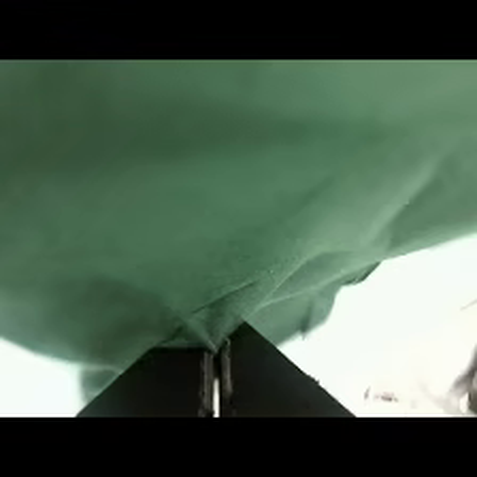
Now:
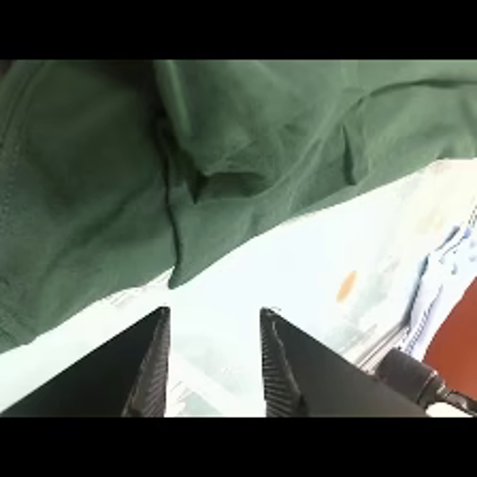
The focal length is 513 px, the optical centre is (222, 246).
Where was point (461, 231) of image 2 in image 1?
out of view
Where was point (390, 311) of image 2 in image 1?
out of view
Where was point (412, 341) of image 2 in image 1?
out of view
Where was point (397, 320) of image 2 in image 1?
out of view
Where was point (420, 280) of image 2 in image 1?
out of view
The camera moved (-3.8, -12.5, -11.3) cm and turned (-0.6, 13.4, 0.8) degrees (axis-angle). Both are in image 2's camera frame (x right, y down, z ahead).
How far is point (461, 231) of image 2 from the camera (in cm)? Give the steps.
Same point in image 1: out of view, so can't triangulate
Depth ≈ 89.0 cm
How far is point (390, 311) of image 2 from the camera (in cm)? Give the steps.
Same point in image 1: out of view, so can't triangulate
Depth ≈ 75.4 cm
